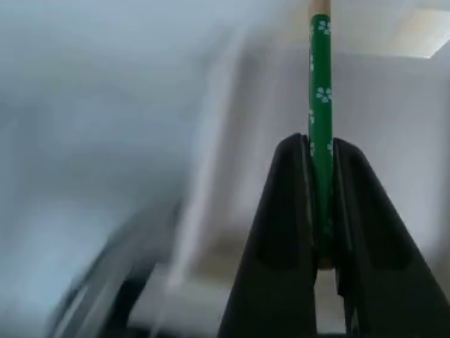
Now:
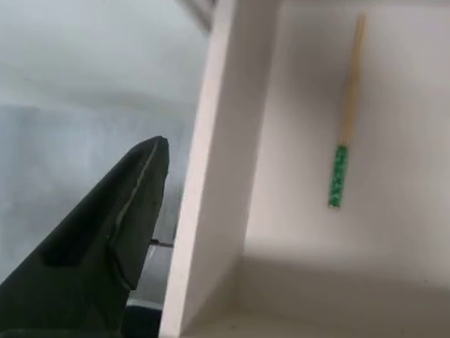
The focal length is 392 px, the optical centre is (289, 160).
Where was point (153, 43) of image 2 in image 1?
[175, 57]
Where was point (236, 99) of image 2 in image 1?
[234, 101]
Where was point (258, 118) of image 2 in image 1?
[249, 111]
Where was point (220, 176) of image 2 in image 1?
[221, 156]
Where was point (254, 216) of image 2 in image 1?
[244, 185]
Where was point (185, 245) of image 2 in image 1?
[197, 203]
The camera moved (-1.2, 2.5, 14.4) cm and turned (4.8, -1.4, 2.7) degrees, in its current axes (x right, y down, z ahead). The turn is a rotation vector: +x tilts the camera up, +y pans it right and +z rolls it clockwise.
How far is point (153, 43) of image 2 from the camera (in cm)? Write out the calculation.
Match in image 1: (175, 57)
Lens distortion: small
Corrected for the turn = (175, 57) rotated by (-4.8, 1.4, -2.7) degrees = (183, 97)
Parallax in y = 97 - 43 = 54 px
Pixels from centre = 97 - 160 = -63 px
Depth = (focal length * move down - pixels from centre * move ahead) / parallax = (392 * 2.5 - (-63) * 14.4) / 54 = (980 - (-907.2)) / 54 = 1887.2 / 54 = 34.9 cm
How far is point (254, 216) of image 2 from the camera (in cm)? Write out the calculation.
Match in image 1: (244, 185)
Lens distortion: small
Corrected for the turn = (244, 185) rotated by (-4.8, 1.4, -2.7) degrees = (255, 220)
Parallax in y = 220 - 216 = 4 px, too small to triangulate
Depth by eye: about 45.0 cm
